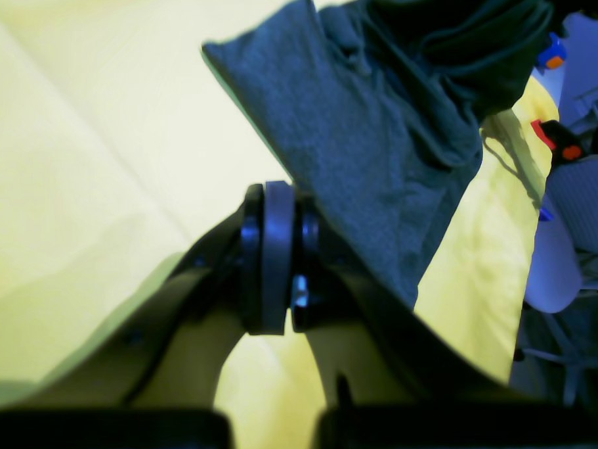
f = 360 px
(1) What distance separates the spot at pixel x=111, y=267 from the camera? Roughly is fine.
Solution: 15 centimeters
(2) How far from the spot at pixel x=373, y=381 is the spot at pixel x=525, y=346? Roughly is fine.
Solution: 259 centimeters
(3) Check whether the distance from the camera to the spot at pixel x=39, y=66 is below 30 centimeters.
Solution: Yes
